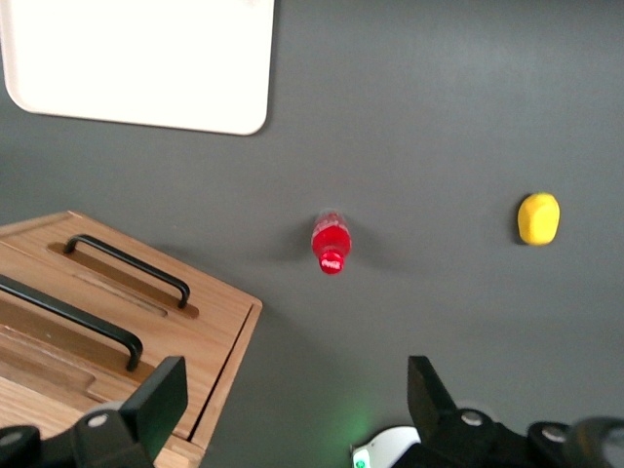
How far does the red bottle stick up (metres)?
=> 0.193
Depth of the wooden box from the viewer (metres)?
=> 0.319
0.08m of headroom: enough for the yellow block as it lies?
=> yes
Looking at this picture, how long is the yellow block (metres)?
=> 0.078
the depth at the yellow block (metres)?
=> 0.551
